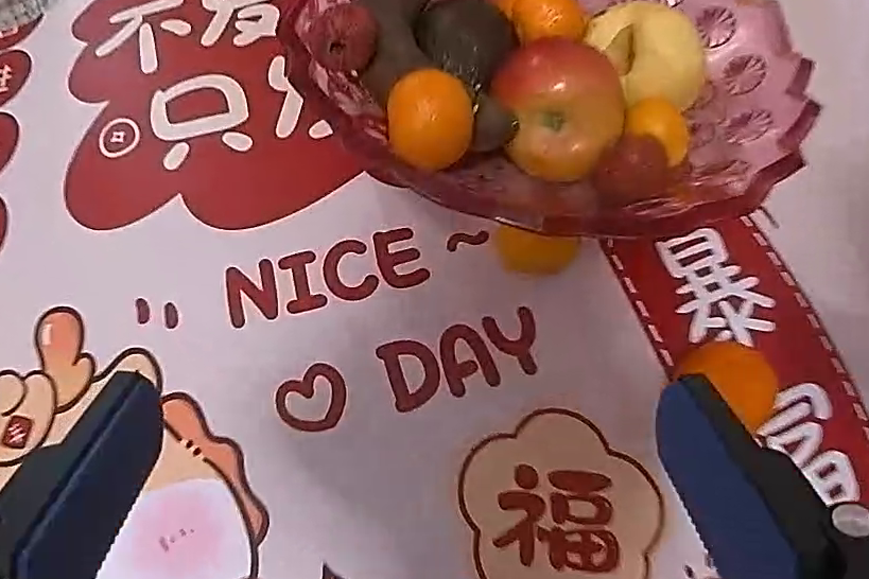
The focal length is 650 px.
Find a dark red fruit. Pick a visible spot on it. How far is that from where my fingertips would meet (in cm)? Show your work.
Where the fingertips would meet: at (399, 372), depth ≈ 13.1 cm
Dark red fruit: at (343, 36), depth ≈ 27.6 cm
Ahead = object depth - fingertip depth = 27.6 - 13.1 = 14.5 cm
Right of the fingertips ≈ -2.5 cm
Down from the fingertips ≈ -10.7 cm
Straight-line distance = √(ahead² + right² + down²) = √(14.5² + (-2.5)² + (-10.7)²) = 18.2 cm
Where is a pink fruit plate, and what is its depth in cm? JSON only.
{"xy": [750, 122], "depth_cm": 29.0}
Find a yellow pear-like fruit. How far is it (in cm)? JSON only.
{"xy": [649, 40], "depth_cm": 29.9}
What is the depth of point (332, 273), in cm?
29.3
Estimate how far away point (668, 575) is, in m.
0.21
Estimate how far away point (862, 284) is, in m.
0.28
